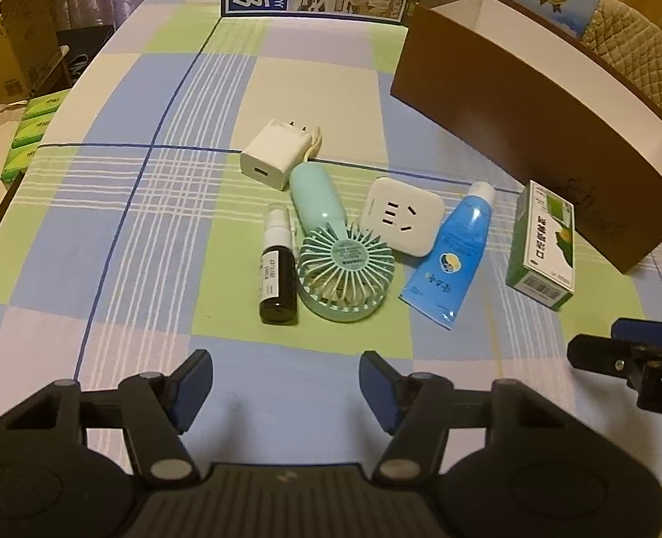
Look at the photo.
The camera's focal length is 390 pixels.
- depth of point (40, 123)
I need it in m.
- I'd say 0.532m.
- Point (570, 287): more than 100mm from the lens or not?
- yes
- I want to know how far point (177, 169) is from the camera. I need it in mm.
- 303mm, roughly.
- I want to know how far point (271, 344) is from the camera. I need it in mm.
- Depth: 240mm.
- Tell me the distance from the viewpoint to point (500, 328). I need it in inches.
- About 11.0in.
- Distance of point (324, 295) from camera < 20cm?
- no
